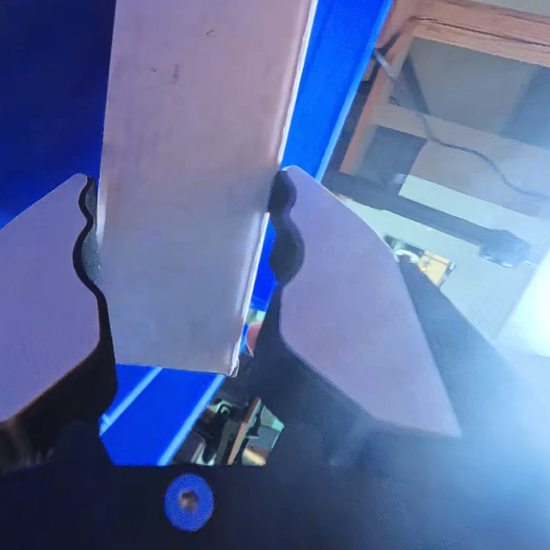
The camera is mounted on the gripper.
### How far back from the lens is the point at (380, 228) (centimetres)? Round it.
524 centimetres

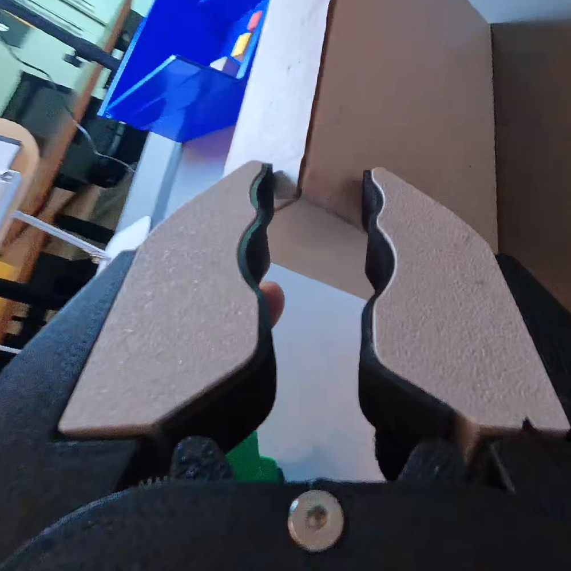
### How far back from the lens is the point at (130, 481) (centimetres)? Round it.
7 centimetres

